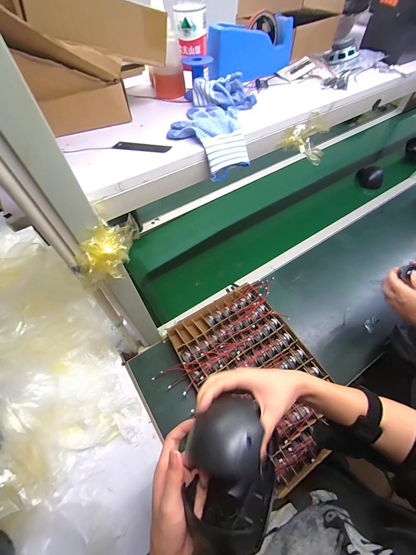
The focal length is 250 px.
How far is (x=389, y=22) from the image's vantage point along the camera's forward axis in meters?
0.575

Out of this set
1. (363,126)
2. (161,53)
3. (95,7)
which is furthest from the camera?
(363,126)

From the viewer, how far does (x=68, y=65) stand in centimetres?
37.6

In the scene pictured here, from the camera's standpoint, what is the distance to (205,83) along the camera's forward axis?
485 mm

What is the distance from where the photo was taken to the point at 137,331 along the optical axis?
24.69 inches

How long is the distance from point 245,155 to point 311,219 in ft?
2.634

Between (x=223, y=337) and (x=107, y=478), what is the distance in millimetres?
424

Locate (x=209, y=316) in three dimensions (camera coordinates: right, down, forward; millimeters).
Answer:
(4, 118, 739)

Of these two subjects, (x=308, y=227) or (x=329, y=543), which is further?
(x=308, y=227)

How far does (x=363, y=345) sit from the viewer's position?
746 millimetres

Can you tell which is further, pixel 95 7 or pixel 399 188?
pixel 399 188

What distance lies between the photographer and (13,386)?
49.4cm

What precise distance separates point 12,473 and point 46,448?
97 mm

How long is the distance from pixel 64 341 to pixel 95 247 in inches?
16.53

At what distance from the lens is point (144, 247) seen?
93.4 cm

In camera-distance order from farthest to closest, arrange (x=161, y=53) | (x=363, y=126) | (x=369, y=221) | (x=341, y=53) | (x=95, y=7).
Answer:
(x=363, y=126), (x=369, y=221), (x=341, y=53), (x=161, y=53), (x=95, y=7)

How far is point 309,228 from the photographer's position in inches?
43.21

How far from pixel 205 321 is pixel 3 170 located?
1.883 ft

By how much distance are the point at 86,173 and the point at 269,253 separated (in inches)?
30.49

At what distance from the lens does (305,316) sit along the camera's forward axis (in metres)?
0.779

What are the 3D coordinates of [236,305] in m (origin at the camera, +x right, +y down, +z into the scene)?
(0.088, 0.086, 0.756)

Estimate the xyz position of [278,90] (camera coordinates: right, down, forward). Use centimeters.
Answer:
(15.7, -41.9, 54.8)

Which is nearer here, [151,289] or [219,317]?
[219,317]
